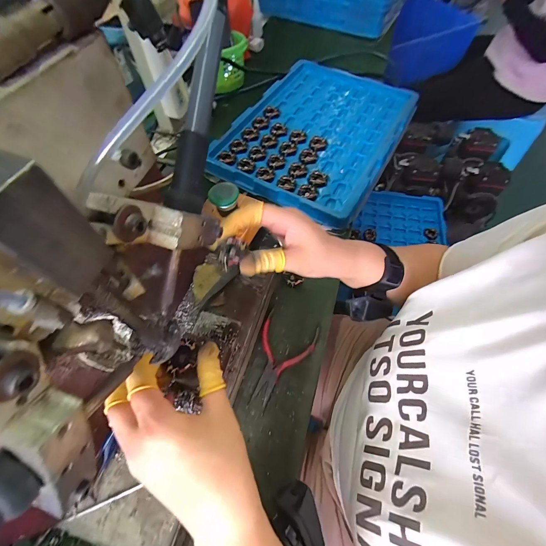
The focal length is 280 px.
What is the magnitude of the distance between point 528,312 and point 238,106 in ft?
2.040

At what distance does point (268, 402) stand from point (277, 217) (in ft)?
0.704

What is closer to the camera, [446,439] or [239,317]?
[446,439]

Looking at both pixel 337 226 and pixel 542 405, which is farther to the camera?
pixel 337 226

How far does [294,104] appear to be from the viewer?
0.563 m

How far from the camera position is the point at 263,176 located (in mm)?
466

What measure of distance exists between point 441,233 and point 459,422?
1.997 feet

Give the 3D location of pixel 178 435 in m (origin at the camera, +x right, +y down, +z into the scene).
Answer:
(-0.061, 0.105, 0.184)

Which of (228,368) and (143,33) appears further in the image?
(228,368)

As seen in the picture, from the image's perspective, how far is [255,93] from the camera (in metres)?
0.618

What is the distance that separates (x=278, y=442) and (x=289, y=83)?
2.111 feet

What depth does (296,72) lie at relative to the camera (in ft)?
1.966

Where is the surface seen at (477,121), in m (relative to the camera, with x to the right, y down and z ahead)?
(0.776, -0.577, 1.077)

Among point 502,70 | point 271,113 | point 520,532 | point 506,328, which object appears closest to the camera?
point 520,532

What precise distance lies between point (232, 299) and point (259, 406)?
130 mm

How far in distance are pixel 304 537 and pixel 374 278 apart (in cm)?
24.6

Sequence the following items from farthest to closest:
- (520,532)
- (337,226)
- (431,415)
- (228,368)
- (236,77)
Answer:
(236,77), (337,226), (228,368), (431,415), (520,532)

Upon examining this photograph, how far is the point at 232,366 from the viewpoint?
30.5 centimetres

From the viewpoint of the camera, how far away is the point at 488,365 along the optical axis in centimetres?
21.4

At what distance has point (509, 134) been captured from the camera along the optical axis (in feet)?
3.688

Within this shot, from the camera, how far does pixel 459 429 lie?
0.213 m

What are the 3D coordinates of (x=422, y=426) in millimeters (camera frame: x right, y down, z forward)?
(125, 128, 237)
